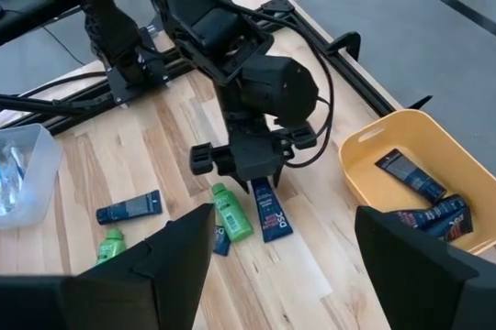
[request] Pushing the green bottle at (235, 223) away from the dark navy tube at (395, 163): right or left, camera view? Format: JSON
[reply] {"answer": "left"}
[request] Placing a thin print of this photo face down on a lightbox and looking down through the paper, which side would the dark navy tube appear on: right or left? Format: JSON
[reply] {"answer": "left"}
